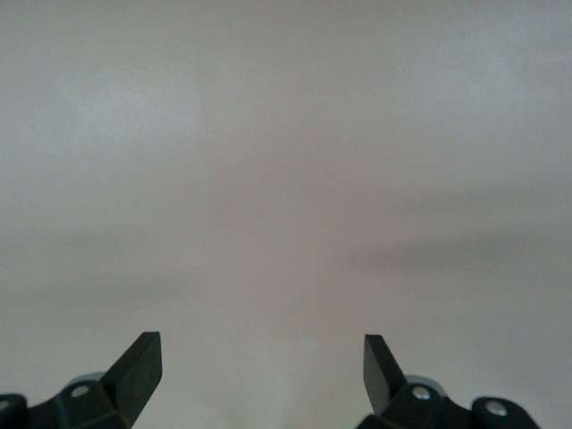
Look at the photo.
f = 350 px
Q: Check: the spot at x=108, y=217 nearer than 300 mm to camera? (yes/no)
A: No
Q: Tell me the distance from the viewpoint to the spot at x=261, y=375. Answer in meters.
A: Approx. 0.600 m
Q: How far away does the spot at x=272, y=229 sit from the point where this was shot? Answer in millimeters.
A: Approx. 540 mm
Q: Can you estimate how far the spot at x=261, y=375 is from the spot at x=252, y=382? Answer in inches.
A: Approx. 0.9 in
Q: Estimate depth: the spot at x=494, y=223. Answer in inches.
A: Approx. 20.6 in
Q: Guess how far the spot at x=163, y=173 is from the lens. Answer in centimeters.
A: Approx. 52.6 cm
